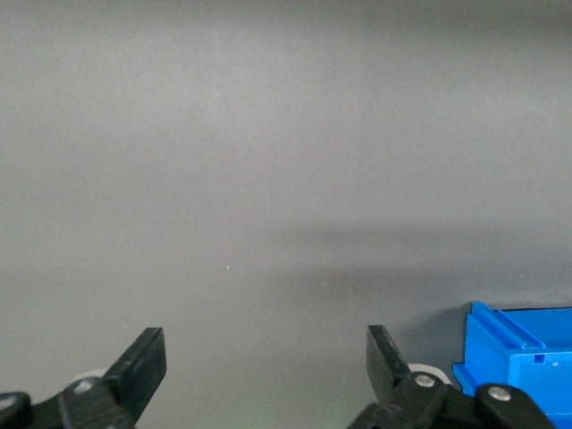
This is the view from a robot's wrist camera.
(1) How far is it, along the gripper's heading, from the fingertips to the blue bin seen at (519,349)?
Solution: roughly 28.0 centimetres
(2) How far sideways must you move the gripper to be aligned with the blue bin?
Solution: right 31.5 centimetres
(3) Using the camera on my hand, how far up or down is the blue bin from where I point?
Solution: down 13.6 centimetres
